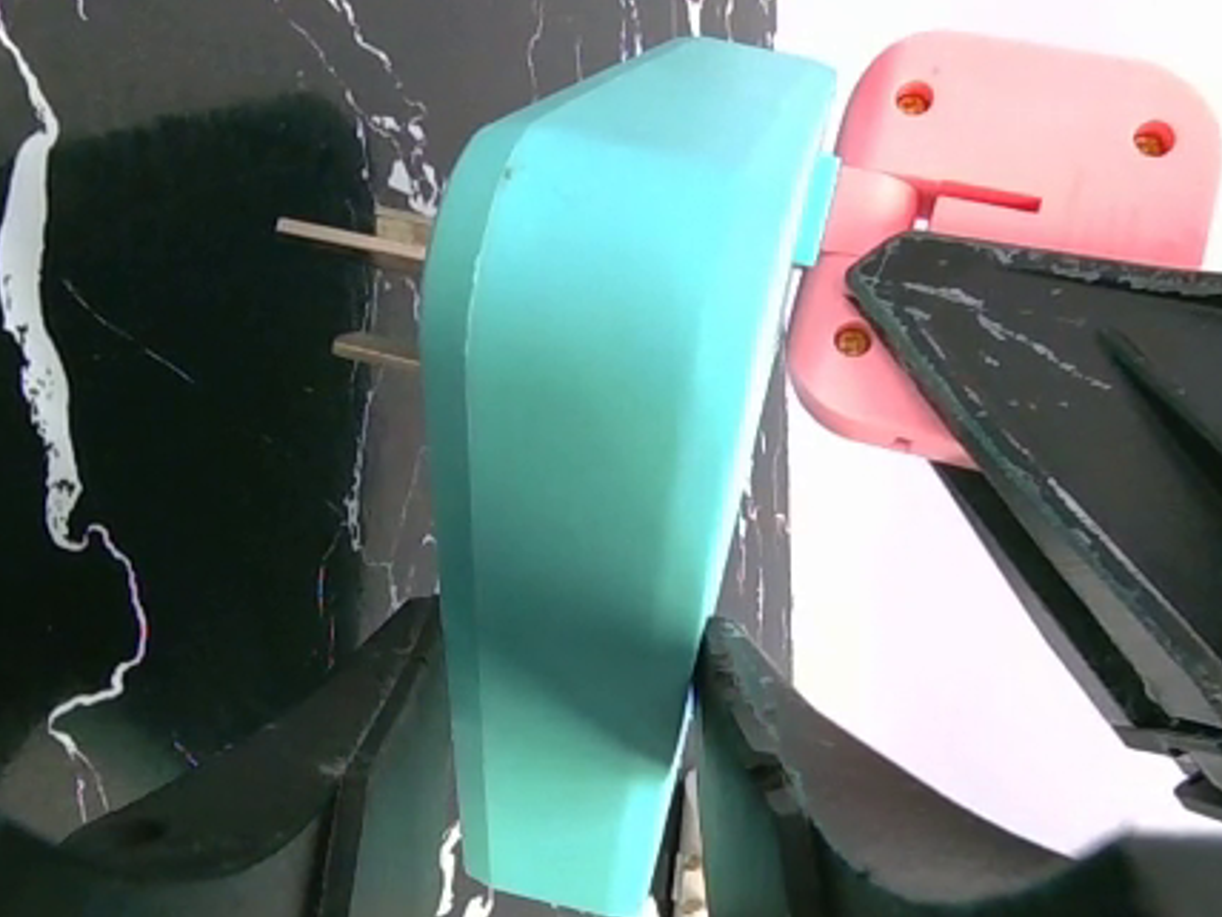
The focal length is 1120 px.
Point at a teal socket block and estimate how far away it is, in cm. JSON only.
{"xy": [626, 224], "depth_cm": 9.6}
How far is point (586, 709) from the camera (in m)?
0.137
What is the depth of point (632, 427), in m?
0.104
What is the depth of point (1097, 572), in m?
0.143
